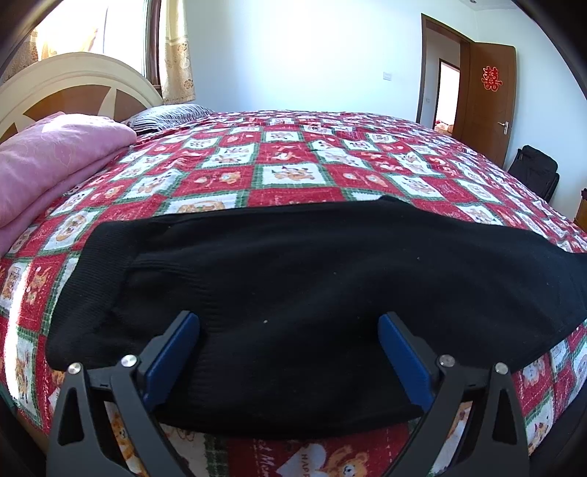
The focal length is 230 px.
range to point (196, 364) - 0.085 metres.
point (237, 375) depth value - 0.082 metres.
point (183, 348) distance from point (462, 360) - 0.142 metres.
point (462, 360) distance to camera - 0.083 metres.
point (167, 319) camera distance - 0.102 metres.
point (200, 310) observed depth - 0.108 metres.
direct distance point (167, 319)–point (200, 310) - 0.019 metres.
